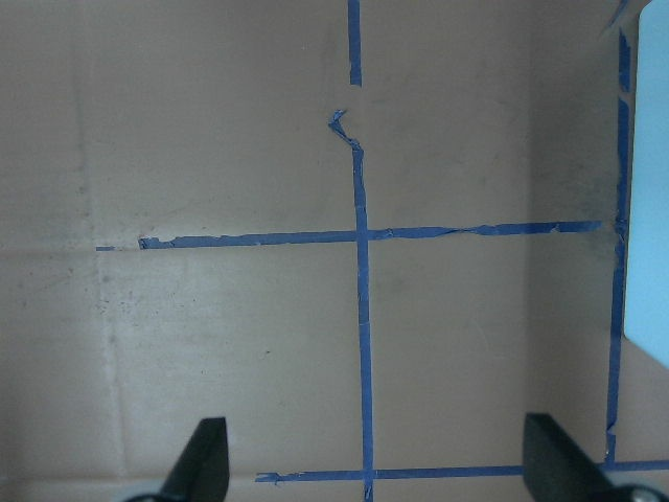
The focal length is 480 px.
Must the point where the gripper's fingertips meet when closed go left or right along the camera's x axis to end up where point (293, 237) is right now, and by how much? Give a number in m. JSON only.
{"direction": "left", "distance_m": 0.056}

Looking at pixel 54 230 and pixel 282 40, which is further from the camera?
pixel 54 230

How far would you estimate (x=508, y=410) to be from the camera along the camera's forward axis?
1.552 feet

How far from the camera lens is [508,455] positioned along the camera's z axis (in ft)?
1.574

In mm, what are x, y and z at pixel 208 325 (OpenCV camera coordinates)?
(-128, 75, 467)

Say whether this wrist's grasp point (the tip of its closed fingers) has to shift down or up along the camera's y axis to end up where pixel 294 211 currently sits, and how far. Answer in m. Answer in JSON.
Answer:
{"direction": "up", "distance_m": 0.093}

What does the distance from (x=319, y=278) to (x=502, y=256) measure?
173 mm

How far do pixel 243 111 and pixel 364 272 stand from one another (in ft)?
0.606

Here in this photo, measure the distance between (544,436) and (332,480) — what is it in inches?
15.99

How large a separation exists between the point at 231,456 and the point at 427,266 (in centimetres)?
27.3

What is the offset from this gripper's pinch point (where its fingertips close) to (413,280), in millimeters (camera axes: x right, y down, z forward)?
(58, -29, 297)

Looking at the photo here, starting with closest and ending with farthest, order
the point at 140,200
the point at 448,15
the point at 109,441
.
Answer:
the point at 448,15, the point at 140,200, the point at 109,441

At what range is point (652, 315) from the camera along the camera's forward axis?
0.411 m

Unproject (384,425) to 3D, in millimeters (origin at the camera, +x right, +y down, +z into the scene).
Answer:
(43, 175, 478)

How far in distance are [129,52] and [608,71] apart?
1.403 ft

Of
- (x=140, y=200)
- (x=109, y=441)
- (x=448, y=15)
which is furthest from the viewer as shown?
(x=109, y=441)

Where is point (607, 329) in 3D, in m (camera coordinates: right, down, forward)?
(0.254, 0.078, 0.460)

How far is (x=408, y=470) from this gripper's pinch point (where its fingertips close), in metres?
0.367

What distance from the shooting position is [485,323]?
0.461 meters

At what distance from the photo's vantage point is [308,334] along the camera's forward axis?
0.466 meters

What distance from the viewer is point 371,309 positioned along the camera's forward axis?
0.461 metres

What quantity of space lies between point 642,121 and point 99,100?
0.485 m

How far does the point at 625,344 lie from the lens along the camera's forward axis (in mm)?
461

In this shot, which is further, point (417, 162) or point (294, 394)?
point (294, 394)

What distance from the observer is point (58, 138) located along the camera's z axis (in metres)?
0.445

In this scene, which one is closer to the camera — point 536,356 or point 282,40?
point 282,40

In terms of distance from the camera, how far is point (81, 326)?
1.540 ft
